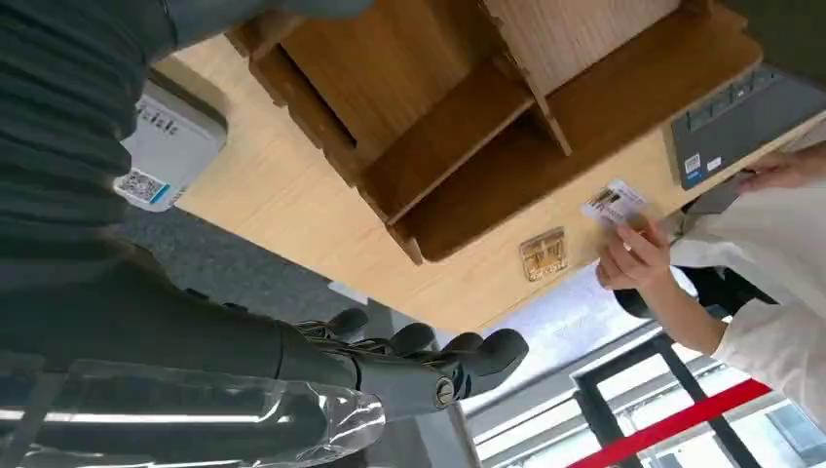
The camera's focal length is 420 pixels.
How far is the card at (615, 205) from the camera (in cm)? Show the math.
True size ≈ 5.5 cm
Edge pixels: (597, 221), (633, 190)
Size in the image = √((633 - 597)² + (221 - 190)²) = 48 px
Depth = focal length · true size / size in the image = 420 · 5.5 / 48 = 48.1 cm
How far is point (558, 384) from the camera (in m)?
3.27
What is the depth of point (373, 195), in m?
0.23
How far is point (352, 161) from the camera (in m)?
0.24
